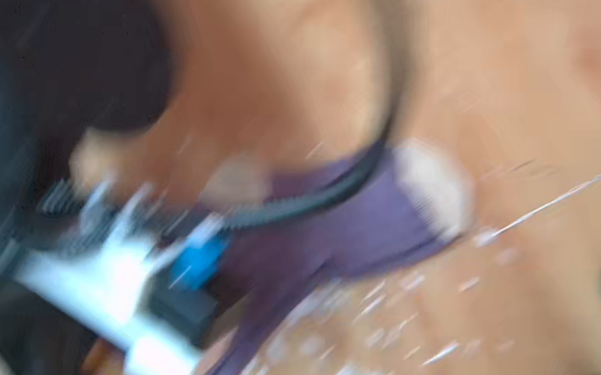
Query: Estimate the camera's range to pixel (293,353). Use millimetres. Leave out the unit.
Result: 300
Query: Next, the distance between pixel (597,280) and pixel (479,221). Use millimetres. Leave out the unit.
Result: 109
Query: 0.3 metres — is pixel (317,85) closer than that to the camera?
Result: Nope
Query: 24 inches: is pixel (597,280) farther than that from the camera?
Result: Nope
